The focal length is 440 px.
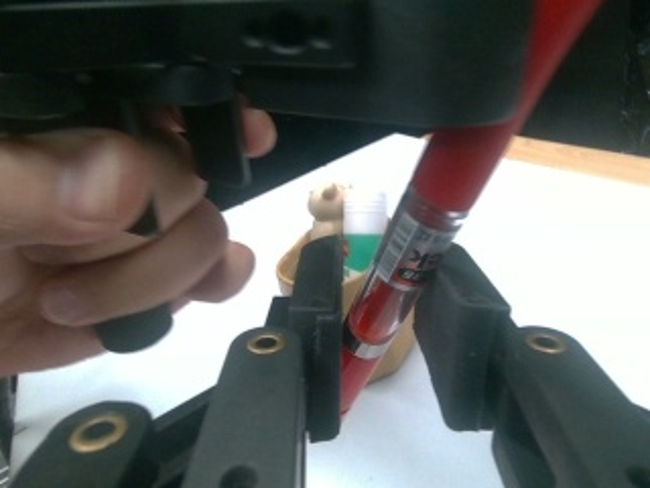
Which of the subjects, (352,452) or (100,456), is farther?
(352,452)

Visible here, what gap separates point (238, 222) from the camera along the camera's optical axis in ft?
1.62

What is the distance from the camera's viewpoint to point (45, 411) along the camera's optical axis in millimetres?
297

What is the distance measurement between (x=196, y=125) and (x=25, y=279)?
55mm

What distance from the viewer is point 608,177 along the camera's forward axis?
0.43m

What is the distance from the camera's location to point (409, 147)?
57.4 centimetres

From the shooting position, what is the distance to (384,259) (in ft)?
0.32

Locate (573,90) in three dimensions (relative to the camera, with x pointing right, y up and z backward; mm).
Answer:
(774, 477, -1351)

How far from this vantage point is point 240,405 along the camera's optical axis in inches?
2.53

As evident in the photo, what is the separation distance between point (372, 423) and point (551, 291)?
15.1cm

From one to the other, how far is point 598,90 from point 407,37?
1.59 meters

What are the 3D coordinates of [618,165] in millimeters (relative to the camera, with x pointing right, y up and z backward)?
(301, 80, -445)

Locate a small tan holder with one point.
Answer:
[397, 354]

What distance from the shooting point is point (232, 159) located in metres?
0.09

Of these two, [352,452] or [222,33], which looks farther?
[352,452]

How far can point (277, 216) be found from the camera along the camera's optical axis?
487 mm

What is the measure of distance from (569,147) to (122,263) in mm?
540

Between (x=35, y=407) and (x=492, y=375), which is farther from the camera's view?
(x=35, y=407)
